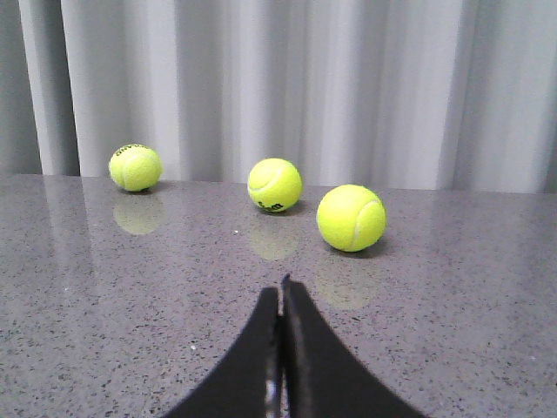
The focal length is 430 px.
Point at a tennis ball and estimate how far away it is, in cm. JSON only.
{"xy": [351, 211], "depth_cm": 39.9}
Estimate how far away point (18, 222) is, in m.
0.49
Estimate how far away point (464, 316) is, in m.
0.32
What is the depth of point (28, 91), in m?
0.69
